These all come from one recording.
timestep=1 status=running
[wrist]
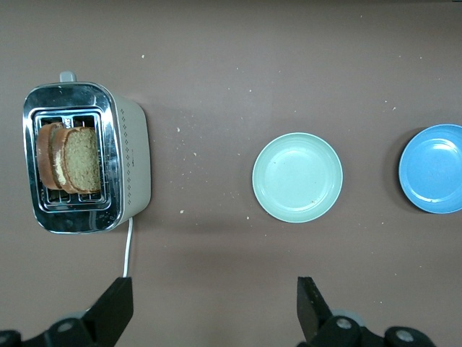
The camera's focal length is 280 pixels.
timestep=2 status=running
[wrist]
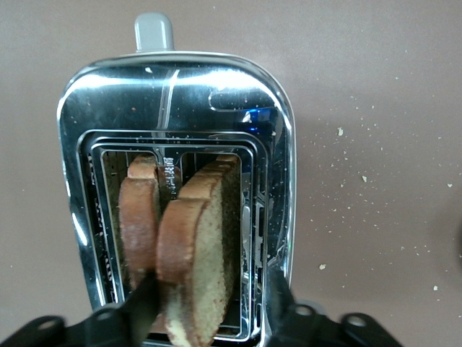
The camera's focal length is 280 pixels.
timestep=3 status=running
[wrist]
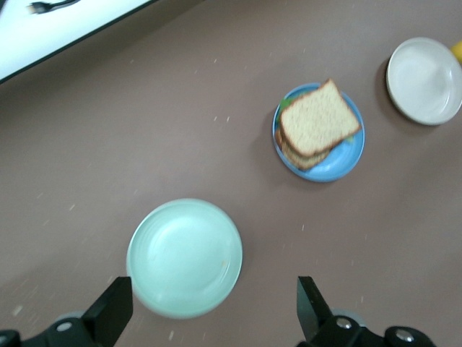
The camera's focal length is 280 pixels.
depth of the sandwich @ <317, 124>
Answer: 528 mm
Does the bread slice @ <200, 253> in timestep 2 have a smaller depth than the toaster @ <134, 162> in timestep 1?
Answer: yes
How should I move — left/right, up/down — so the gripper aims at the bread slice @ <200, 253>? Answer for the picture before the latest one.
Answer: left by 5 mm, up by 27 mm
